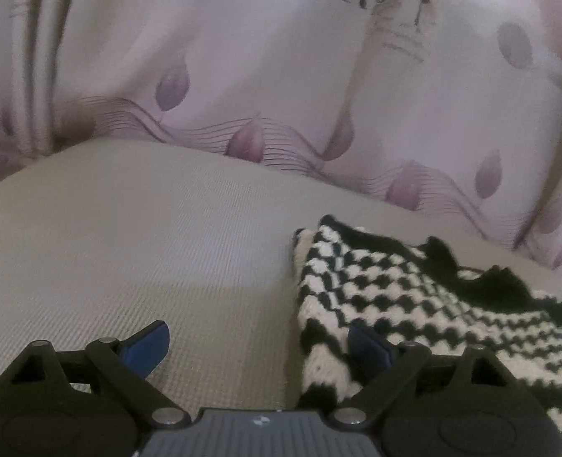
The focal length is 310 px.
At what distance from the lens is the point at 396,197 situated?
455 mm

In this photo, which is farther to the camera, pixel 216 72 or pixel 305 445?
pixel 216 72

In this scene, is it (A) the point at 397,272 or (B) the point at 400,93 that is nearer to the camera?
(A) the point at 397,272

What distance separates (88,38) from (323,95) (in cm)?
35.2

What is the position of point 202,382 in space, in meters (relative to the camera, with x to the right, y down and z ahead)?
(-0.039, 0.078, 0.139)

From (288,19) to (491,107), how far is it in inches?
12.70

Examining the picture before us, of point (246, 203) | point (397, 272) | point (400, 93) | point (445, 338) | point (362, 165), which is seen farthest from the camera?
point (362, 165)

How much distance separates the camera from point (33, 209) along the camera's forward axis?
0.222 metres

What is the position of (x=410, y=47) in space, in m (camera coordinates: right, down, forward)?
(0.173, -0.239, 0.329)

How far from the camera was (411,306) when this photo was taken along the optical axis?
0.513 feet

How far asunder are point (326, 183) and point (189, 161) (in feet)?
0.639

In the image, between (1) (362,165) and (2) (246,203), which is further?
(1) (362,165)

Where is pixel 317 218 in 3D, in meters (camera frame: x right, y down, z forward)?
(0.039, -0.011, 0.331)

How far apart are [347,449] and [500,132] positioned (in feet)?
1.680

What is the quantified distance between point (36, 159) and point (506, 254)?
81.7 centimetres

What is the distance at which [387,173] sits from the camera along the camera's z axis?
43.6 centimetres

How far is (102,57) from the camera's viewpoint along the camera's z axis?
0.346 meters

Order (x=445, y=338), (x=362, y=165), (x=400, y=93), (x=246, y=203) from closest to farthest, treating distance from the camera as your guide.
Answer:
(x=445, y=338) → (x=246, y=203) → (x=400, y=93) → (x=362, y=165)

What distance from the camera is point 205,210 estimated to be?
11.37 inches

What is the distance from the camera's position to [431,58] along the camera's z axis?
34.0cm

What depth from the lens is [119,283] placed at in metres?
0.181

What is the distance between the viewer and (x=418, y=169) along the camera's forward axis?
42.9cm

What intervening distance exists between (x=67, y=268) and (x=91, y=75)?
34.1cm
